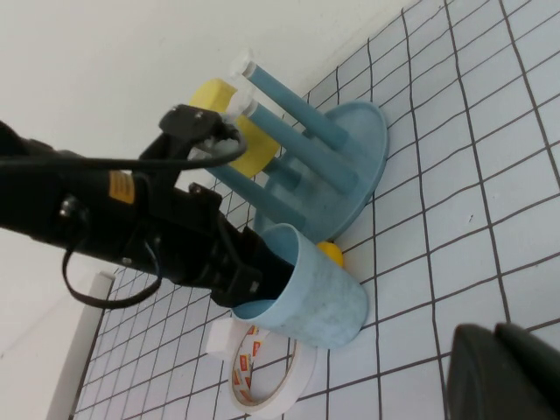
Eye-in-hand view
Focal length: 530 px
Please report the distance between the lens and the upright peg @ (290, 97). Roughly is fine.
0.43m
Please report the distance between the lens and the cup stand @ (345, 171). Roughly is fine.
0.43m
Please report the distance between the lens and the spot at pixel (529, 204). Roughly is fine.
0.31m
Please report the distance between the lens and the spot at pixel (351, 188). Roughly is fine.
0.43m
Please report the distance between the lens and the spot at pixel (15, 78). Roughly is fine.
0.58m
Please report the distance between the lens and the spot at pixel (493, 245). Roughly is fine.
0.31m
Tell me the distance from the viewpoint to the spot at pixel (58, 207). Roughly is fine.
0.26m
If I drew a straight line from the spot at pixel (529, 204) to the cup stand @ (345, 171), how long would it be? Roughly is fine.
0.15m
